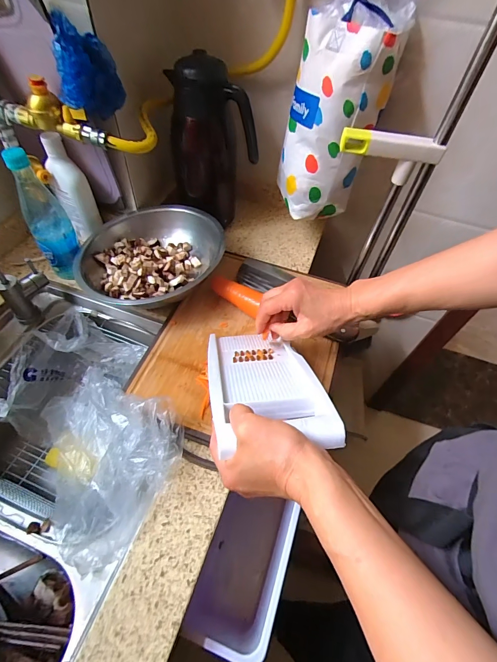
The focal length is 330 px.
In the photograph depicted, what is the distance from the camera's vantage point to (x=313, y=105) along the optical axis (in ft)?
1.69

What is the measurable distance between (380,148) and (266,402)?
1.251ft

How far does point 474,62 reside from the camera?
0.38m

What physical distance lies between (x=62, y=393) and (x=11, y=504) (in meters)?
0.20

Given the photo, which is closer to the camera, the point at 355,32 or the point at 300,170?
the point at 355,32

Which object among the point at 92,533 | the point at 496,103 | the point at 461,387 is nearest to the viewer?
the point at 92,533

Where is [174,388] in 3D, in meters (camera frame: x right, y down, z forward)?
(-0.111, 0.086, 0.505)

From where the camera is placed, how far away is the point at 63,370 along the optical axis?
60.7cm

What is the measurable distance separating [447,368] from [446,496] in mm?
1333

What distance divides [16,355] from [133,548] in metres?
0.37

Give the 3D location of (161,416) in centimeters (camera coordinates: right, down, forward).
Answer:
(-11.6, 11.4, 44.3)

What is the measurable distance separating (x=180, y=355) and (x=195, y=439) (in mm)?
132

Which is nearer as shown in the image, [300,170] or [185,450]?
[185,450]

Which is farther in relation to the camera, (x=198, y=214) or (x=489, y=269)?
(x=198, y=214)

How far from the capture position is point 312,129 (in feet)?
1.76

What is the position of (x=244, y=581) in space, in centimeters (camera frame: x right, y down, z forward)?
(-0.7, 40.0, 53.4)

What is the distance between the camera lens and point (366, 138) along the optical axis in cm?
45.7

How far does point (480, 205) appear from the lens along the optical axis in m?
0.66

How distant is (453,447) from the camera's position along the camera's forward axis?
0.34m

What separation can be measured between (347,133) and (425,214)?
338 millimetres

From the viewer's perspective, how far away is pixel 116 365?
2.031ft

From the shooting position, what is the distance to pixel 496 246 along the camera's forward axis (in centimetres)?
33.8

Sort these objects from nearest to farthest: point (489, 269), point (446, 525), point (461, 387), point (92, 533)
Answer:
point (446, 525)
point (489, 269)
point (92, 533)
point (461, 387)
